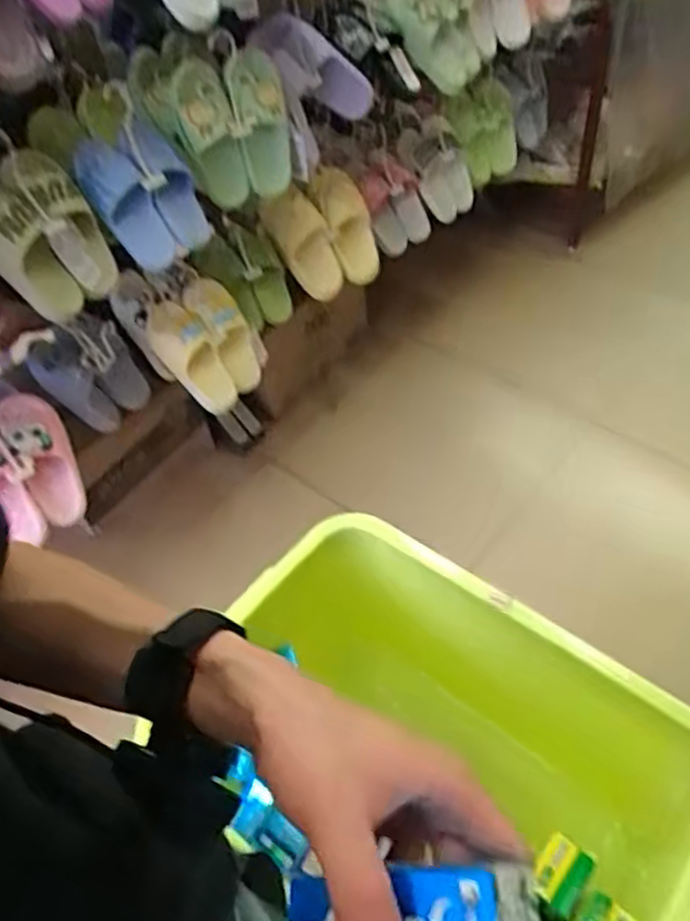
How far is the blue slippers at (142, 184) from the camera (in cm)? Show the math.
Edges: (87, 138), (171, 264)
Physical size ≈ 25.3 cm
Size in the image = √((171 - 87)² + (264 - 138)²) = 151 px
Focal length ≈ 730 px
Depth = focal length · physical size / size in the image = 730 · 25.3 / 151 = 122.3 cm
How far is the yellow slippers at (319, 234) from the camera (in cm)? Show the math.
Edges: (310, 179), (371, 283)
Physical size ≈ 25.7 cm
Size in the image = √((371 - 310)² + (283 - 179)²) = 121 px
Depth = focal length · physical size / size in the image = 730 · 25.7 / 121 = 155.0 cm
